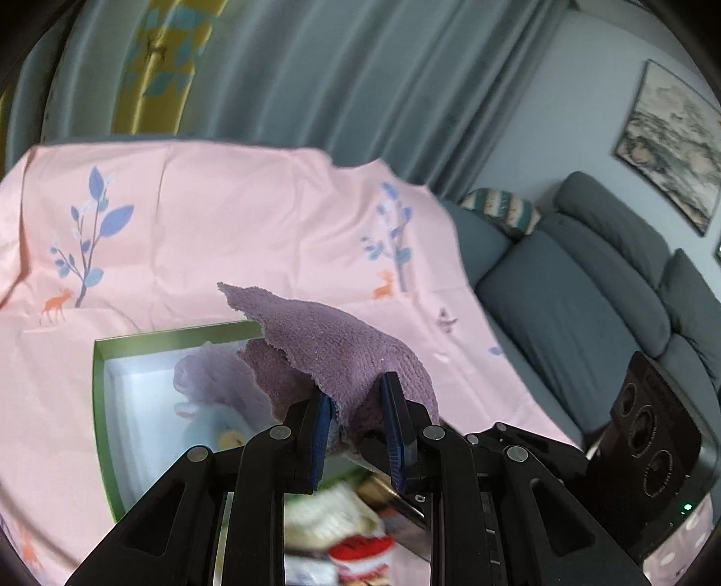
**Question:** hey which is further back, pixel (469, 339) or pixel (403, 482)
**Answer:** pixel (469, 339)

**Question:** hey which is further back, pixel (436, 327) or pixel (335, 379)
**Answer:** pixel (436, 327)

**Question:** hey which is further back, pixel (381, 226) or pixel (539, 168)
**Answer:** pixel (539, 168)

